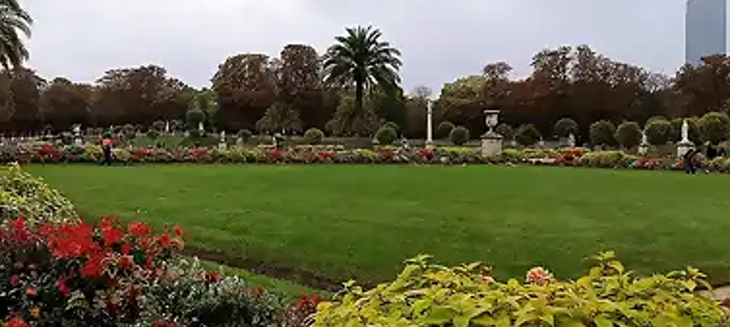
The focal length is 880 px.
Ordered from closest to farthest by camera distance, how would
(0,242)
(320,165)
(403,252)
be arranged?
(0,242) → (403,252) → (320,165)

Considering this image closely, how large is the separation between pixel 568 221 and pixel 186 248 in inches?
237

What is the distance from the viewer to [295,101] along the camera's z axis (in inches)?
2666

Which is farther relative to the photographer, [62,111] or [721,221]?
[62,111]

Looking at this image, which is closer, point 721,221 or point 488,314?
point 488,314

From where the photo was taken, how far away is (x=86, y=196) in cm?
1588

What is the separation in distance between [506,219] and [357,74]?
36.9 meters

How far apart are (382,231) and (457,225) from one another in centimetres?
131

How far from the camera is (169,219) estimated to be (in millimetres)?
12568

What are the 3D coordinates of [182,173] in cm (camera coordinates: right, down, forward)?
(-489, 26, 2344)

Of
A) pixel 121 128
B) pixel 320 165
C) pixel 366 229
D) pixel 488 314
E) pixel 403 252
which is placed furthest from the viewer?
pixel 121 128

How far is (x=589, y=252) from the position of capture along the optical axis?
34.0 ft

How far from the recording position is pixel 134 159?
2918 centimetres

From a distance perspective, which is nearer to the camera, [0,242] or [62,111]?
[0,242]

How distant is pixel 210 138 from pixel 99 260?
45831mm

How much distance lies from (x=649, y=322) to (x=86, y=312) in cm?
399

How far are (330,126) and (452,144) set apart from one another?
10.9m

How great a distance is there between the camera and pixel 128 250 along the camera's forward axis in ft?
20.1

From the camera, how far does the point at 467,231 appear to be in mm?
11762

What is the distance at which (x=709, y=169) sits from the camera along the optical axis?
3020cm

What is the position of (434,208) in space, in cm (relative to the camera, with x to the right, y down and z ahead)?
(113, 73, 1463)

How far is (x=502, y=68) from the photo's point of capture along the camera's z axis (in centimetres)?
7192

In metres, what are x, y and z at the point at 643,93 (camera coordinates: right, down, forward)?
(20.50, -5.16, 67.51)
